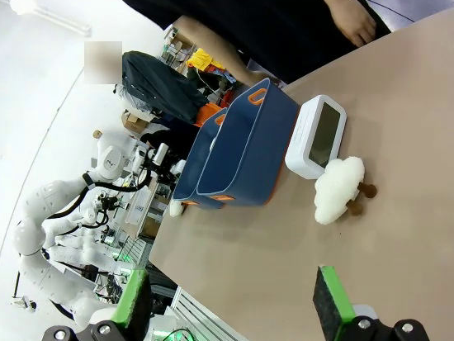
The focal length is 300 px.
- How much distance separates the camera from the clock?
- about 45.1 centimeters
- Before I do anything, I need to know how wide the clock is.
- about 8.1 centimeters
